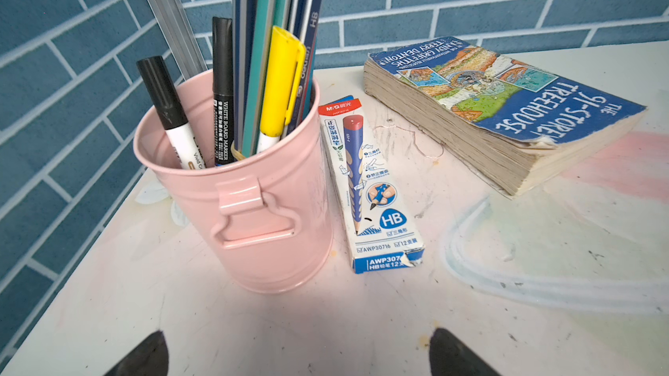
Suppose a straight sweep across the picture passes the pink pen cup near column 255, row 204 and then the book near column 518, row 120. Does it end on the right or left side?
right

If you stuck a marker halfway between the book near column 518, row 120 and the blue square near column 10, row 92, which side of the marker would the book near column 518, row 120 be on, right or left?
right

If this photo were printed and then turned round through a half circle, which side would the blue square near column 10, row 92 be on, right or left?
right

